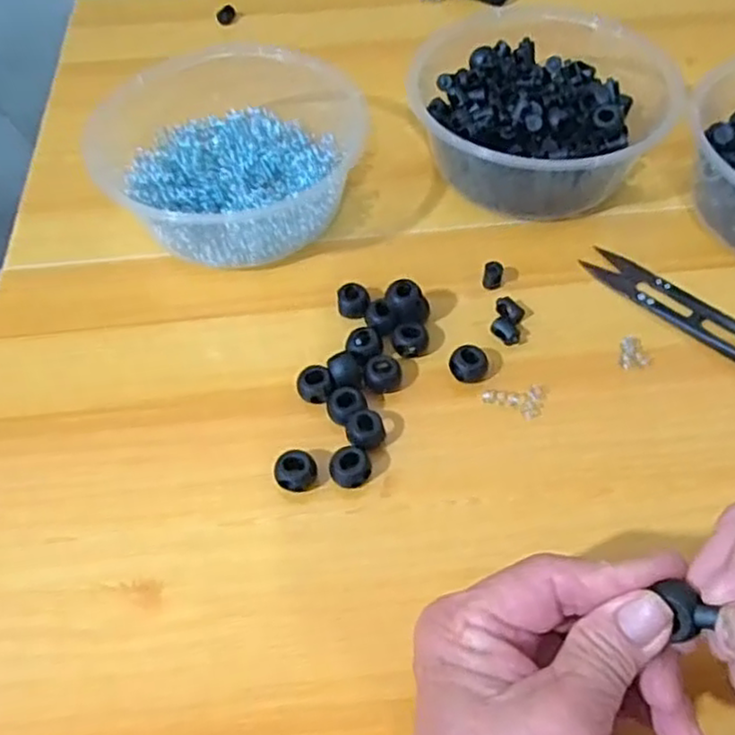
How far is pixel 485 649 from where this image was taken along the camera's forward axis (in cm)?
20.4

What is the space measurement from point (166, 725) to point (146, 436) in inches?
4.79

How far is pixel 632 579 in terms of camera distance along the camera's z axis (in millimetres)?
208

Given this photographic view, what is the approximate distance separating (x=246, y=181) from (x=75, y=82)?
0.184 m

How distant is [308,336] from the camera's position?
1.123 ft

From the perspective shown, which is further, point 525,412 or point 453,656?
point 525,412

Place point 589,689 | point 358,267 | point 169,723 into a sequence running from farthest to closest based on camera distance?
point 358,267 > point 169,723 > point 589,689

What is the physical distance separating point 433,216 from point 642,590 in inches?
9.56

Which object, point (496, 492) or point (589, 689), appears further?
point (496, 492)

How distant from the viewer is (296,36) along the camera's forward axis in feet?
1.651

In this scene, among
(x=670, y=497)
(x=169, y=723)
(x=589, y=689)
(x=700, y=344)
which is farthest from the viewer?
(x=700, y=344)

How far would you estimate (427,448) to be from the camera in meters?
0.308

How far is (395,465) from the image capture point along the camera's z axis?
1.000 ft

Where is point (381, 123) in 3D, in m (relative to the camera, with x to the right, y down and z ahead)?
(0.009, -0.153, 0.437)

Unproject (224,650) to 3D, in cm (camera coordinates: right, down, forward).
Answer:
(-5.3, 10.5, 26.1)

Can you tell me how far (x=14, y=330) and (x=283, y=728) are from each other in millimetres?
230

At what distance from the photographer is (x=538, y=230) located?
15.09 inches

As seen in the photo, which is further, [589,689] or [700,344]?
[700,344]

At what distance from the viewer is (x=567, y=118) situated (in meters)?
0.403

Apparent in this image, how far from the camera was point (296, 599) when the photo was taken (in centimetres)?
27.1

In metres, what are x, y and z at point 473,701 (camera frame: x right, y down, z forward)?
(0.029, 0.092, 0.193)

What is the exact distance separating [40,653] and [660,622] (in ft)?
0.710

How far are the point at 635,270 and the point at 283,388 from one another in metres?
0.190
